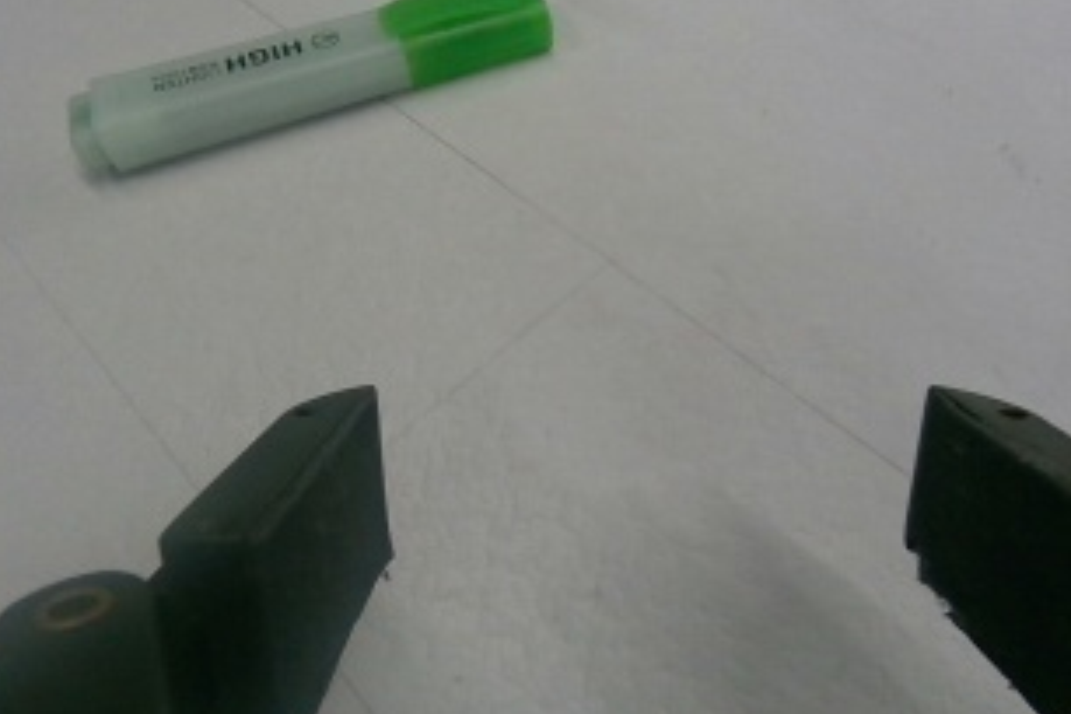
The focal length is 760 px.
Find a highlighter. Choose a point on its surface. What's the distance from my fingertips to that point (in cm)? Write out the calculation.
Where the fingertips would meet: pixel (640, 435), depth ≈ 11.2 cm
Highlighter: pixel (197, 103), depth ≈ 18.2 cm
Forward = object depth − fingertip depth = 18.2 − 11.2 = 7.0 cm
Right of the fingertips ≈ -10.1 cm
Down from the fingertips ≈ -7.6 cm
Total distance = √(forward² + right² + down²) = √(7.0² + (-10.1)² + (-7.6)²) = 14.4 cm
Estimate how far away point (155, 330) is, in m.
0.164
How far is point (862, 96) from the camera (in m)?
0.192
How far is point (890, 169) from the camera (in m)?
0.179
